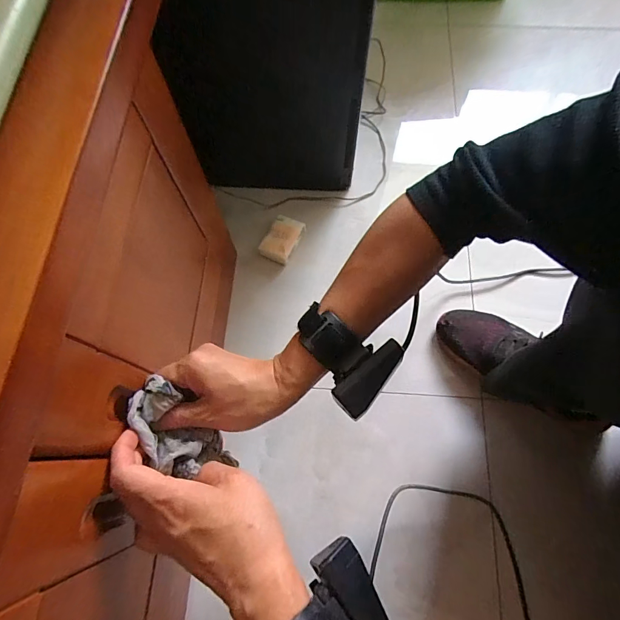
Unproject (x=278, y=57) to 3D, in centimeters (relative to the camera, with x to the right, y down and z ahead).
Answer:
(-4.1, -32.7, 48.9)

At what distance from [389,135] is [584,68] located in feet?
1.797

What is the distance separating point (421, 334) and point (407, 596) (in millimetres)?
341

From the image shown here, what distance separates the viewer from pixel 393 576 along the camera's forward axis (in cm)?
47.2

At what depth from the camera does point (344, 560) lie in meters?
0.252

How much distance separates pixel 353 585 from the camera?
24.4cm

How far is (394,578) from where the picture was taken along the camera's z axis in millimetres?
471

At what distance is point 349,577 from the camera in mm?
246

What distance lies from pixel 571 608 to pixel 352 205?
0.636 meters

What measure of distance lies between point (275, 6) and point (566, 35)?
751 mm

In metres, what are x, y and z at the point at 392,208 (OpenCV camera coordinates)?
(0.065, -0.079, 0.296)

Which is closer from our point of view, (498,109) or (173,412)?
(173,412)

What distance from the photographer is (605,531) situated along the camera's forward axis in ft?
1.640

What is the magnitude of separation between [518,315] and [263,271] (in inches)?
16.15

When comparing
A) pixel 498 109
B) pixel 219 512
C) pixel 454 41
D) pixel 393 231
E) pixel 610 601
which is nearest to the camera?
pixel 219 512

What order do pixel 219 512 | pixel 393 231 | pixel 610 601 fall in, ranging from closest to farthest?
pixel 219 512
pixel 393 231
pixel 610 601

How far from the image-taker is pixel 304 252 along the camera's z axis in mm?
616

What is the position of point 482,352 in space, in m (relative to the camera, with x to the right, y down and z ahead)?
(0.234, 0.057, 0.509)

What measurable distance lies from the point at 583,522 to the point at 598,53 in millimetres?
961

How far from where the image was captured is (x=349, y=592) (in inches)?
9.48

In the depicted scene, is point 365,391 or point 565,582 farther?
point 565,582

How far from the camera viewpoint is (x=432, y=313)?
0.596 m

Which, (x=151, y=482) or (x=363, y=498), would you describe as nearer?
(x=151, y=482)
